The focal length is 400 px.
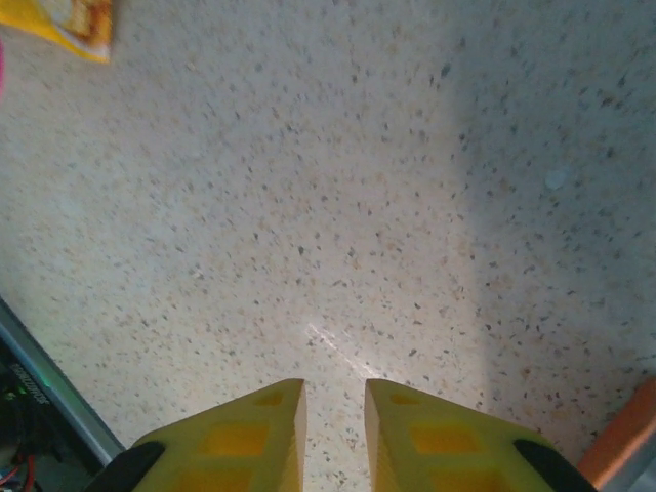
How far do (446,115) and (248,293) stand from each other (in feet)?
0.438

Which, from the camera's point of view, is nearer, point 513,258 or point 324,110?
point 513,258

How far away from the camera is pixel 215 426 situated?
7.1 centimetres

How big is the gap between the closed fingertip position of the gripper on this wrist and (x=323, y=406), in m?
0.122

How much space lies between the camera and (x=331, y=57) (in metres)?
0.190

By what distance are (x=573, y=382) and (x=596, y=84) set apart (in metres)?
0.115

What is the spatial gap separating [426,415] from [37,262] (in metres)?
0.326

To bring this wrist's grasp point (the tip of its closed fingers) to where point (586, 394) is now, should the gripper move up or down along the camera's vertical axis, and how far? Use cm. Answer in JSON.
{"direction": "down", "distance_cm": 2.2}

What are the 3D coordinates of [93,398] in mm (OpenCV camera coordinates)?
(-166, 105, 280)

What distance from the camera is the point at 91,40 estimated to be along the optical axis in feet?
0.789

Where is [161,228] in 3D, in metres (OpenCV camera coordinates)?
(-0.102, -0.013, 0.242)

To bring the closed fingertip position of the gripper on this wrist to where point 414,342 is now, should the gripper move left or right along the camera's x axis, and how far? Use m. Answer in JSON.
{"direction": "right", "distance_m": 0.038}

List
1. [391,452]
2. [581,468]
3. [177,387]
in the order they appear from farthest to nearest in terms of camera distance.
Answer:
[177,387], [581,468], [391,452]

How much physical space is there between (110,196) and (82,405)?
6.00 inches

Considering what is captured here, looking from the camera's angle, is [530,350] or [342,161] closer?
[530,350]

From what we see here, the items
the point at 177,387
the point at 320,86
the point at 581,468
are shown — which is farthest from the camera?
the point at 177,387

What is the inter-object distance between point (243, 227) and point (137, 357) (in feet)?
0.395

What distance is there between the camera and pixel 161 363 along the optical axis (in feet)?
0.823

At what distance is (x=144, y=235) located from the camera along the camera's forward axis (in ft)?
0.816

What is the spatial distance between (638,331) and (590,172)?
6.2 cm

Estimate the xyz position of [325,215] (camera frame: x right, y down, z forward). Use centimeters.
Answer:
(-0.2, -1.7, 19.7)

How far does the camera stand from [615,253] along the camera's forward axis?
15.0 cm

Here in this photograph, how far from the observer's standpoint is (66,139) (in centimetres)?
27.3

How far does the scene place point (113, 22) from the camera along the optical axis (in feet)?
0.808

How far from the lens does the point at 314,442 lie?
0.687ft

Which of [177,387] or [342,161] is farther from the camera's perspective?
[177,387]

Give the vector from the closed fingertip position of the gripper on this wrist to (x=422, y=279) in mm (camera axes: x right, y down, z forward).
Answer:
(40, -22, 87)
